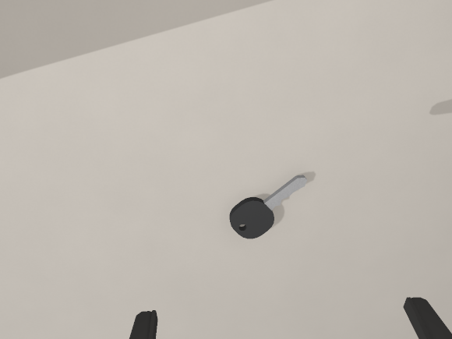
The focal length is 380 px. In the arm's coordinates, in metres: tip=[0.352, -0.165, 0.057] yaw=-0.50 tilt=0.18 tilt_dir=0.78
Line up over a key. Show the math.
Key: pixel (261, 210)
Where the gripper would land: (244, 183)
Error right in the image ≈ 0.009 m
Error up in the image ≈ -0.014 m
Image right, in the arm's axes = (cos(yaw), sin(yaw)) = (cos(-0.50), sin(-0.50)) = (0.878, -0.479)
Image up, in the arm's axes = (-sin(yaw), cos(yaw)) = (0.479, 0.878)
Move = error right × image right + error up × image up = 0.009 × (0.878, -0.479) + (-0.014) × (0.479, 0.878) = (0.001, -0.017) m
New position = tip + move = (0.352, -0.165) + (0.001, -0.017) = (0.353, -0.182) m
Distance to move = √(0.001² + (-0.017)²) = 0.017 m
Lined up before the move (within 0.02 m)? 0.017 < 0.02, so yes
